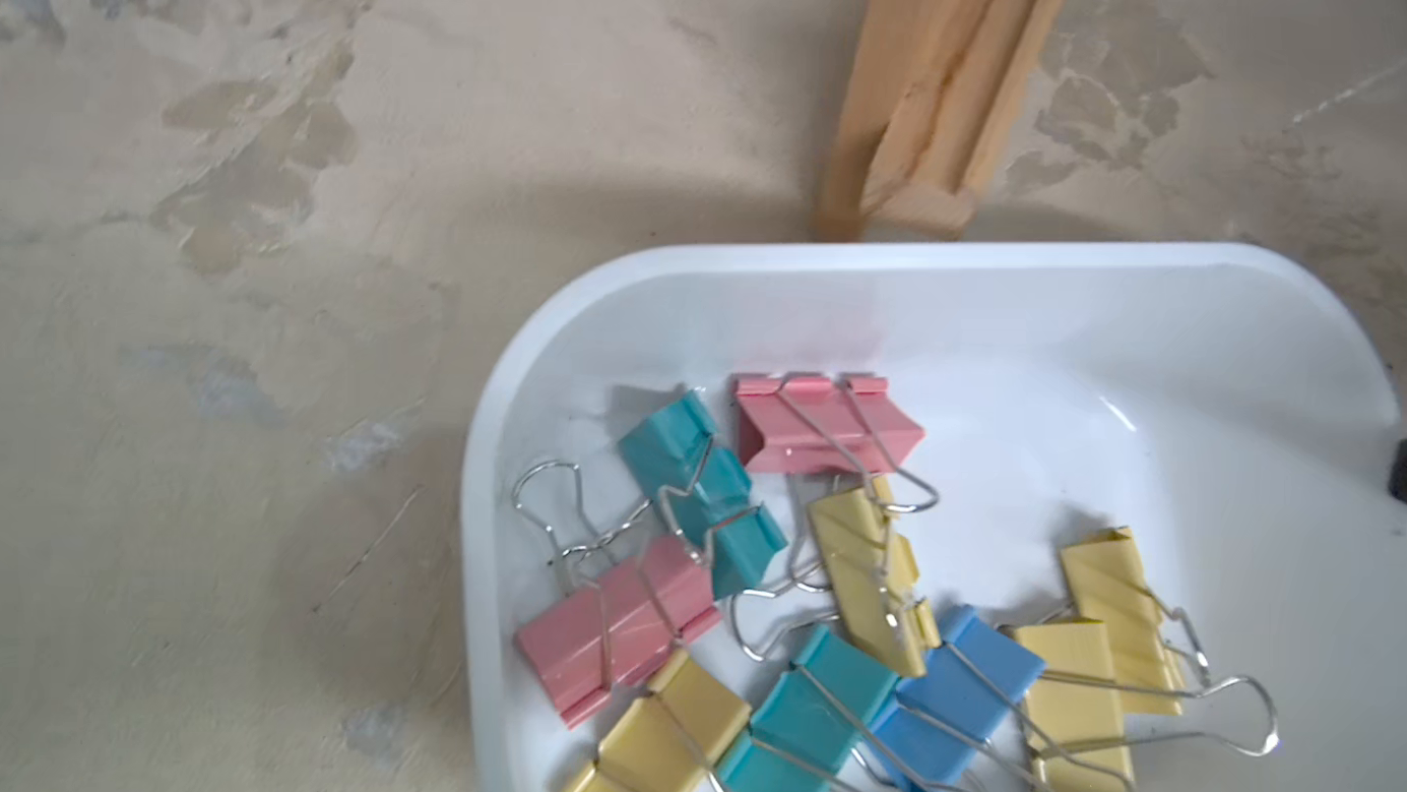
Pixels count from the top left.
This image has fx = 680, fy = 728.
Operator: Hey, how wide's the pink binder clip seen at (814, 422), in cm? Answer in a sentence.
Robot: The real width of the pink binder clip seen at (814, 422) is roughly 3 centimetres.
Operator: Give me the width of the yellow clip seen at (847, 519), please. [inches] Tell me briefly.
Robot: The yellow clip seen at (847, 519) is roughly 1 inch across.
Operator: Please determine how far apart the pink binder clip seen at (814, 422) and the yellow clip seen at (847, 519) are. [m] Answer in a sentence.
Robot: Measured in 3D, the distance from the pink binder clip seen at (814, 422) to the yellow clip seen at (847, 519) is 0.03 metres.
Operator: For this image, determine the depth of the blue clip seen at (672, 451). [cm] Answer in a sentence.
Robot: Relative to the camera, the blue clip seen at (672, 451) sits at a depth of 18 centimetres.
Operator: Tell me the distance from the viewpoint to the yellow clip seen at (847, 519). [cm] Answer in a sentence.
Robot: From where the picture was taken, the yellow clip seen at (847, 519) is about 19 centimetres away.
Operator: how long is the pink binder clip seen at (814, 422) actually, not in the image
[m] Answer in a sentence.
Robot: The object referred to as the pink binder clip seen at (814, 422) is roughly 0.05 metres long.
